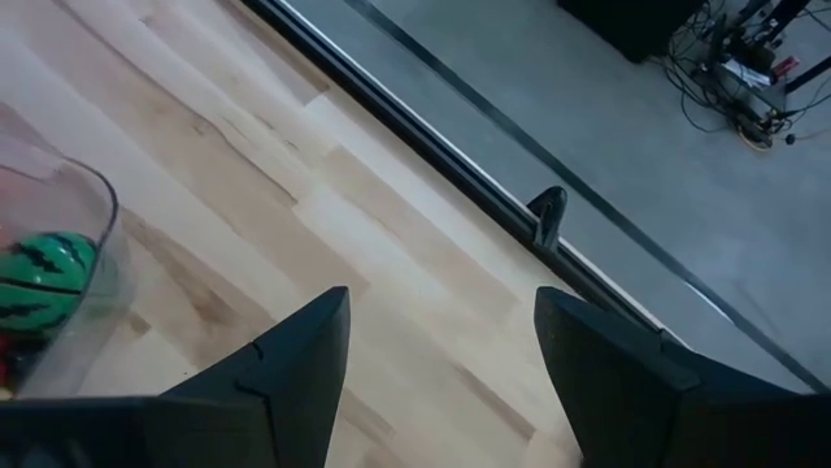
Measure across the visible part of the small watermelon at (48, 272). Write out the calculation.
Real size ≈ 5.6 cm
Endpoints: (48, 233), (48, 333)
Size in pixels = 333 − 233 = 100 px
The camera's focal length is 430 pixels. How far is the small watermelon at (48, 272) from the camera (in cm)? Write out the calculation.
Distance from the camera = focal length × real size ÷ size in pixels = 430 × 5.6 ÷ 100 = 24.1 cm
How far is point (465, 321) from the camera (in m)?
0.371
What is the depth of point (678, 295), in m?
1.704
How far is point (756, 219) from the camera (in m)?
2.112
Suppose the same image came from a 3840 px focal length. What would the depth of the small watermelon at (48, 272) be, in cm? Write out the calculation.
Distance from the camera = focal length × real size ÷ size in pixels = 3840 × 5.6 ÷ 100 = 215.0 cm
